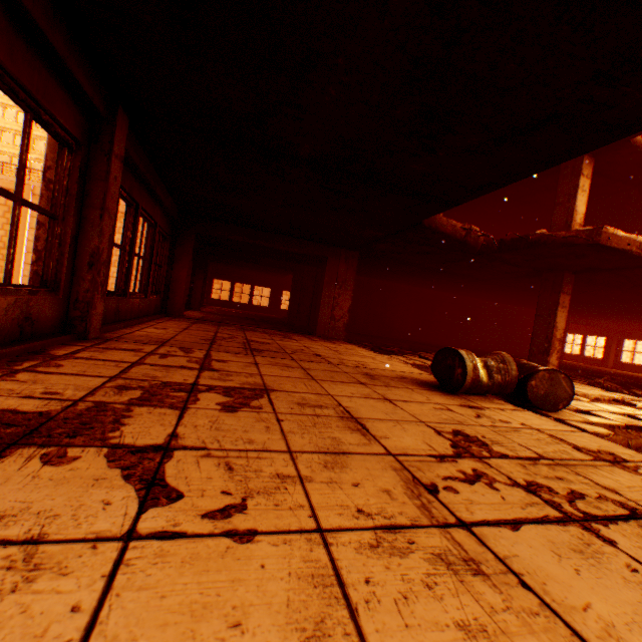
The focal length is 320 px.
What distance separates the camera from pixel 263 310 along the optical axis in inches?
937

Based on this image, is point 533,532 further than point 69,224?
No

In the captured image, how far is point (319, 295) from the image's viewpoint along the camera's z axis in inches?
379

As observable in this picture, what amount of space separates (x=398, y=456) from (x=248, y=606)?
1127 mm

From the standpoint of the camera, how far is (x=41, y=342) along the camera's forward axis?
2826 mm

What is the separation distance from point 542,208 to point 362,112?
11617 mm

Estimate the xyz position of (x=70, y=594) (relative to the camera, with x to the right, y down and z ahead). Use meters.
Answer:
(-0.55, 0.60, 0.70)

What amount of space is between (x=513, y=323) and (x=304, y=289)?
38.8 feet

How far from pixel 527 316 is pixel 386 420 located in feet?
62.4

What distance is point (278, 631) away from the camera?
69cm

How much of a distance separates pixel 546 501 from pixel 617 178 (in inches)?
450

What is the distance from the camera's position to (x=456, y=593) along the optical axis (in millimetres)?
867

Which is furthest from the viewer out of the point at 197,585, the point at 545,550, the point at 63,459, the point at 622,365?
the point at 622,365

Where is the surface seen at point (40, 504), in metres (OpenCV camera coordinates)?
(-0.84, 0.55, 0.96)

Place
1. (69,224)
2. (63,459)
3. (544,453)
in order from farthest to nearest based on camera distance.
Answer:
(69,224), (544,453), (63,459)

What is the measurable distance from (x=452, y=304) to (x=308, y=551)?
1703 cm

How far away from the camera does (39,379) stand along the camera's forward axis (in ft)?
6.69

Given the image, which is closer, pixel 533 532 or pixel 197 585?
pixel 197 585

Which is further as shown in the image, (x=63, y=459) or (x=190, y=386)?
(x=190, y=386)

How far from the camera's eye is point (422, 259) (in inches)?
375

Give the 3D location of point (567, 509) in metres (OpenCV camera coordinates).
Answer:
(1.09, 0.83, 1.42)

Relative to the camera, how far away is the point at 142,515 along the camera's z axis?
38.5 inches

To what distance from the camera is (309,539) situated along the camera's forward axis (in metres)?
0.99
